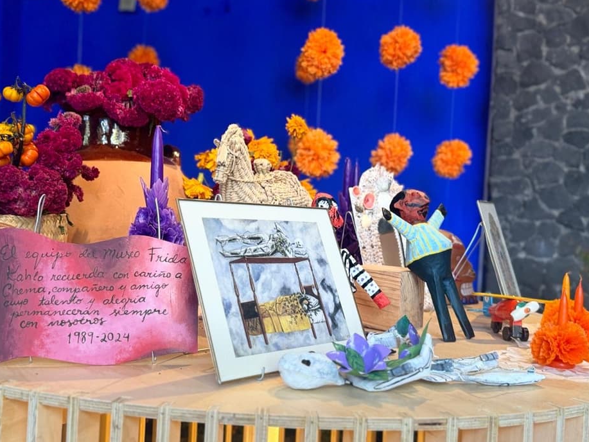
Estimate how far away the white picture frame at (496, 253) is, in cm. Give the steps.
Edges: (483, 200), (510, 295)
True span ≈ 21.1 cm
Span in the image = √((510 − 483)² + (295 − 200)²) = 99 px
Focal length ≈ 690 px
Depth = focal length × true span ÷ span in the image = 690 × 21.1 ÷ 99 = 147.1 cm
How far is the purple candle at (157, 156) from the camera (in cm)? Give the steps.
Edges: (156, 125), (156, 181)
True span ≈ 9.4 cm
Span in the image = 181 − 125 = 56 px
Depth = focal length × true span ÷ span in the image = 690 × 9.4 ÷ 56 = 115.8 cm
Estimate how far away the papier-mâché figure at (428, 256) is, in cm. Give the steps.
Edges: (404, 190), (472, 338)
True span ≈ 28.3 cm
Span in the image = √((472 − 404)² + (338 − 190)²) = 163 px
Depth = focal length × true span ÷ span in the image = 690 × 28.3 ÷ 163 = 119.8 cm
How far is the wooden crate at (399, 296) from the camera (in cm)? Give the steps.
Edges: (354, 297), (424, 297)
True span ≈ 12.6 cm
Span in the image = 424 − 354 = 70 px
Depth = focal length × true span ÷ span in the image = 690 × 12.6 ÷ 70 = 124.2 cm
